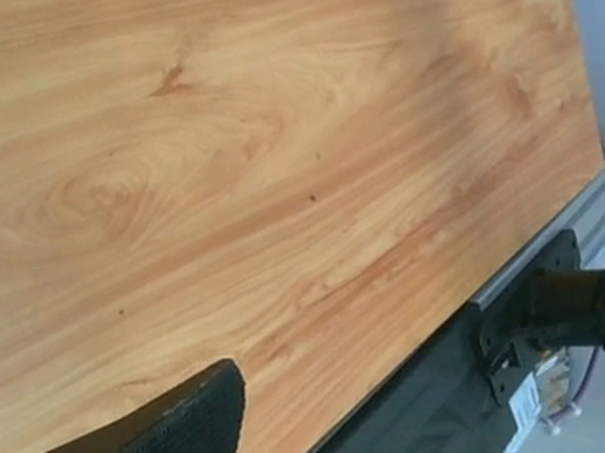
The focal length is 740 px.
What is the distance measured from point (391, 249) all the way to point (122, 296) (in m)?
0.194

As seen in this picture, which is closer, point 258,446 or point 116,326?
point 116,326

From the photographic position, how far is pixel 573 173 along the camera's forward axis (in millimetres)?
694

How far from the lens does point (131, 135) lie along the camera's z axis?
343 millimetres

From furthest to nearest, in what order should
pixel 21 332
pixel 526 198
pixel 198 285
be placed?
pixel 526 198 > pixel 198 285 > pixel 21 332

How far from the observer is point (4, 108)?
0.304 metres

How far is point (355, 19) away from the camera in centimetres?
46.2

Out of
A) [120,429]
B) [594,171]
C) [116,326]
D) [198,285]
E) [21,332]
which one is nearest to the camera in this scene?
[120,429]

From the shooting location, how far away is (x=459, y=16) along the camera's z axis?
0.555 m

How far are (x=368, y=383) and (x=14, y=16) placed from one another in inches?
10.46

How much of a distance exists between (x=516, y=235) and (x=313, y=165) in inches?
9.61

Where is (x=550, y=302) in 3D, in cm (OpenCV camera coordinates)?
(19.4, 5.9, 55.7)

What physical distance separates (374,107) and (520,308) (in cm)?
21.3

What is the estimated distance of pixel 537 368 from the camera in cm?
59.2

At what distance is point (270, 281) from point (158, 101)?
105 millimetres

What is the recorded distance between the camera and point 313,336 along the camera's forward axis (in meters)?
0.414

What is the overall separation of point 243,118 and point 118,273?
0.350ft

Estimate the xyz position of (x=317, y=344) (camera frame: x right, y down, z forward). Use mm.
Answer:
(9, 66, 416)

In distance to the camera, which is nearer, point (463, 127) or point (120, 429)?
point (120, 429)

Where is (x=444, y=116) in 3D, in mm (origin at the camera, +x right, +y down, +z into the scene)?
(102, -79, 529)

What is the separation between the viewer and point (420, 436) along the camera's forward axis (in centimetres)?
46.8

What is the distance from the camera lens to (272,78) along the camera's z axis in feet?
1.337

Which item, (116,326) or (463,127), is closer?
(116,326)
